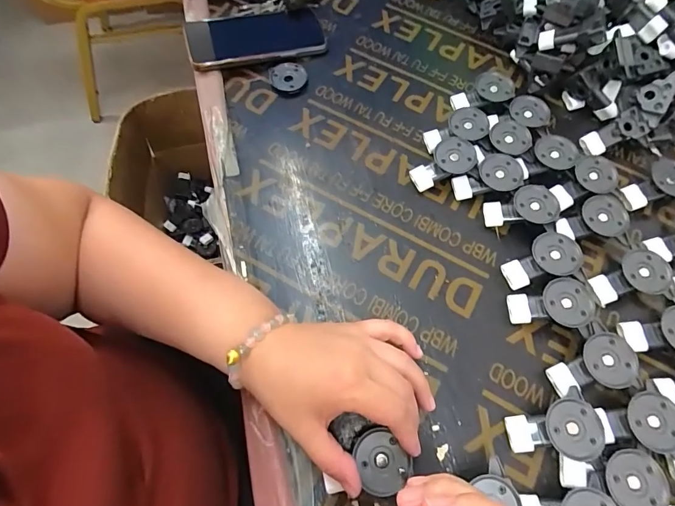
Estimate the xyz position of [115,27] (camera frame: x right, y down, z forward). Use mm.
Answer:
(-818, -835, 1464)

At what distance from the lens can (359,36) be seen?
0.486 meters

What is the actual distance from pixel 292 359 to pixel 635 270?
1.033 ft

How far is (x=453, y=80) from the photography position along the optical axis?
46.5 centimetres

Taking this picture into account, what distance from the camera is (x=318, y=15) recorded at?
0.494 m

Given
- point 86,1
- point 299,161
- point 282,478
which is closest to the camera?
point 282,478

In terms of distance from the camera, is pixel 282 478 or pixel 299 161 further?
pixel 299 161

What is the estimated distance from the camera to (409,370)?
0.309 metres

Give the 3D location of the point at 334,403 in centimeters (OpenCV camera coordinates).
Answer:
(-0.2, 10.0, 27.1)

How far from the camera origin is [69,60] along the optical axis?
49.40 inches

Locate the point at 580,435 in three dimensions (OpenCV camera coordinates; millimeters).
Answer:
(185, 138, 300)

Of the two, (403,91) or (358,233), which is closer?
(358,233)

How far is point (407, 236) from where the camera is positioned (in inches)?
15.44

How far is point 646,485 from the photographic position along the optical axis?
28.6cm

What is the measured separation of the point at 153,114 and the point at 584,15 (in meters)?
0.666

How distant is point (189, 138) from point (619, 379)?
0.775 meters

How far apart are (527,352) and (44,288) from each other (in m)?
0.399

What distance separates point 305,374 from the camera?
28.0 cm

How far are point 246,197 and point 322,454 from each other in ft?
0.815

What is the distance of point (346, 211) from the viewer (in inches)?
15.89

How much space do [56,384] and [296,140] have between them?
30.1 cm

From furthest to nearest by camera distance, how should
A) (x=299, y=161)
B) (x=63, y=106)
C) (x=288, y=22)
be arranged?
(x=63, y=106)
(x=288, y=22)
(x=299, y=161)

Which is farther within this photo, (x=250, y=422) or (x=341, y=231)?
(x=341, y=231)
